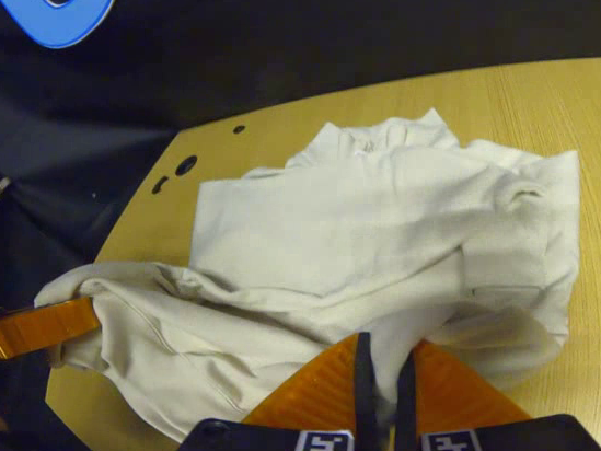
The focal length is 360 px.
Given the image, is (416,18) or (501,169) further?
(416,18)

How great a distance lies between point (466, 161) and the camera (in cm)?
29.3

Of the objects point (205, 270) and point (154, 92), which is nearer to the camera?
point (205, 270)

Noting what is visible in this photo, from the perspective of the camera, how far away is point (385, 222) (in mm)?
305

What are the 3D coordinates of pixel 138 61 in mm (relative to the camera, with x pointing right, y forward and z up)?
(-284, 476, 286)

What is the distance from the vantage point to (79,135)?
66.1 centimetres

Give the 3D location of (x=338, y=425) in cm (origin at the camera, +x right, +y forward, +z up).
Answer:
(0.7, 8.7, -6.6)

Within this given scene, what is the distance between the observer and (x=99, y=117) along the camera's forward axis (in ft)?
2.046

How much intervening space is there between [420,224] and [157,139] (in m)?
0.636

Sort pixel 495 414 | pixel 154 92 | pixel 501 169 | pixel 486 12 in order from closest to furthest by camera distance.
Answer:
pixel 495 414 < pixel 501 169 < pixel 486 12 < pixel 154 92

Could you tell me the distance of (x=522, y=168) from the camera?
10.56 inches

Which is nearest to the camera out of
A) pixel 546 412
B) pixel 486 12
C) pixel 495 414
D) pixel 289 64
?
pixel 495 414

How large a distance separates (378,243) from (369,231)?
18 mm

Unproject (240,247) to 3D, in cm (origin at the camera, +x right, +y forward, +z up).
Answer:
(-6.2, 35.7, -2.7)

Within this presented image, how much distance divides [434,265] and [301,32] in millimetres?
366

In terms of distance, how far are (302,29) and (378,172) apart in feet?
0.803

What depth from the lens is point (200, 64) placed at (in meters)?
0.479

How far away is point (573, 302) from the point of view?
19.4cm

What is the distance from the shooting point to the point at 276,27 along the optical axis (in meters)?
0.392

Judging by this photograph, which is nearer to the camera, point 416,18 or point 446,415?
point 446,415

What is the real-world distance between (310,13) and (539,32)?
299mm

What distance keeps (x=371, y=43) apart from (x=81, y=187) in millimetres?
794

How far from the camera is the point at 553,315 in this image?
0.611 feet
